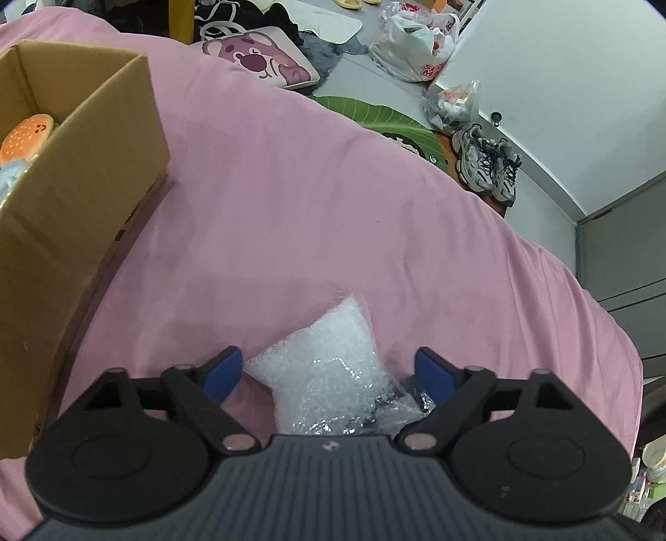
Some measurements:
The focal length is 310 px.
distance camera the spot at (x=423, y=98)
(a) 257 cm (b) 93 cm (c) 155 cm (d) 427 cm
(b)
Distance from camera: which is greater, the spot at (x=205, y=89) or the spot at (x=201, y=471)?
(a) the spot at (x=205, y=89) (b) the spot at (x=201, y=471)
(a)
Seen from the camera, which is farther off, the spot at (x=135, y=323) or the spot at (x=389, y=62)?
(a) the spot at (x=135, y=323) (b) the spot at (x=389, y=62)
(b)
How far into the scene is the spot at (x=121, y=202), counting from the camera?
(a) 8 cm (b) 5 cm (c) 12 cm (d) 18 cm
(c)
